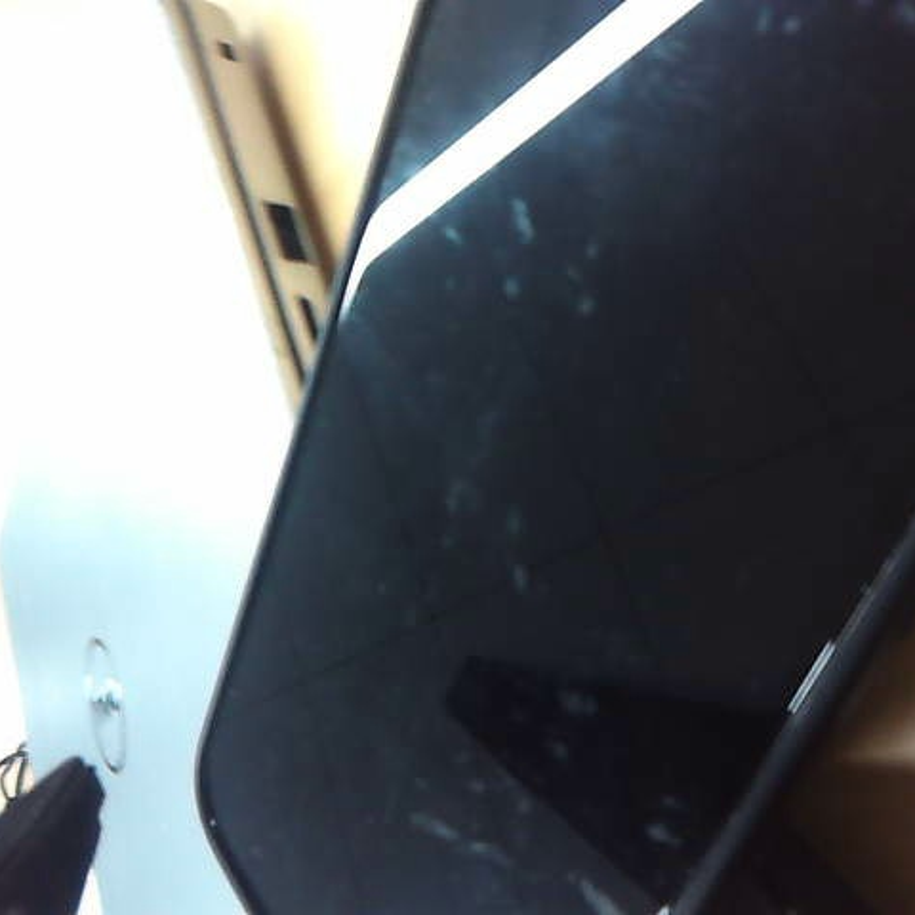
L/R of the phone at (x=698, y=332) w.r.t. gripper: right
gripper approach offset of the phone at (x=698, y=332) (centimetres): 1
